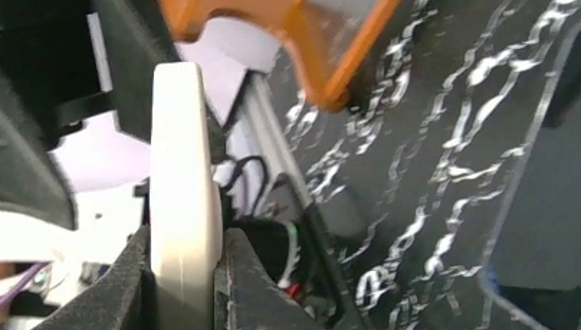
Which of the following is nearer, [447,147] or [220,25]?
[447,147]

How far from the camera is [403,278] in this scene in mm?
429

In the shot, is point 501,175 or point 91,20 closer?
point 91,20

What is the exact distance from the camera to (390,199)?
1.525 ft

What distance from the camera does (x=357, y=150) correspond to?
52.5cm

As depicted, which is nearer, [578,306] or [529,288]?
[578,306]

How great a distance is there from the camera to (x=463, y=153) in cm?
40.2

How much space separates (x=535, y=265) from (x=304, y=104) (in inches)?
14.21

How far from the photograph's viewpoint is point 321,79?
1.832 ft

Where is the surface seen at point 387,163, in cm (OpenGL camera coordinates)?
(7.1, 0.1, -47.8)

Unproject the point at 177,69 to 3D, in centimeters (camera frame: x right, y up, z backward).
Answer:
(-2.8, 2.4, -15.3)

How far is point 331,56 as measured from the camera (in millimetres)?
572

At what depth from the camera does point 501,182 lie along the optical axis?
0.367 m

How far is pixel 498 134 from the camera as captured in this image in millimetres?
381

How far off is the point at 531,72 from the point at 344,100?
8.15 inches

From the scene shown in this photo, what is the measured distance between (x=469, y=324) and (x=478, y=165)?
94 mm

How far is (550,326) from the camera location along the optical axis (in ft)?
0.995

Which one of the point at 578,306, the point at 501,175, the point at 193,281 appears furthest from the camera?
the point at 501,175

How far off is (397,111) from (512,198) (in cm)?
15.6

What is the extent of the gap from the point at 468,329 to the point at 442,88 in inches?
6.44

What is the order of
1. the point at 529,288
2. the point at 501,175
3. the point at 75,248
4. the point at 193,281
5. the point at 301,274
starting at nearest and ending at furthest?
the point at 193,281 → the point at 529,288 → the point at 501,175 → the point at 75,248 → the point at 301,274

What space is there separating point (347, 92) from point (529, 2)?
19.8 centimetres

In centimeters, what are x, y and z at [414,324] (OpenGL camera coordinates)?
(7.8, -10.2, -40.7)
